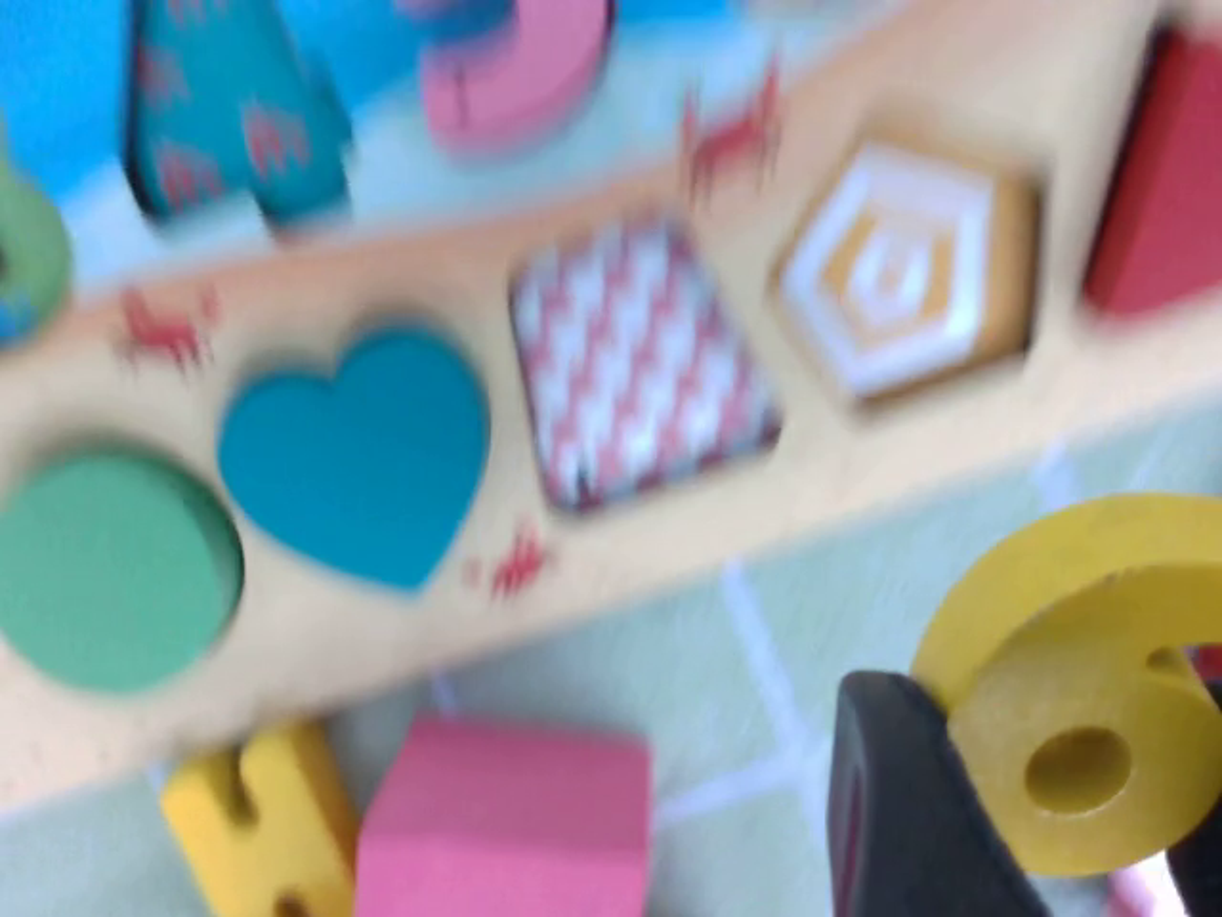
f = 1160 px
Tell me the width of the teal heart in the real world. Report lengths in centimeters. Approximately 3 centimetres
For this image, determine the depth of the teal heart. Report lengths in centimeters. Approximately 16 centimetres
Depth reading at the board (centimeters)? Approximately 17 centimetres
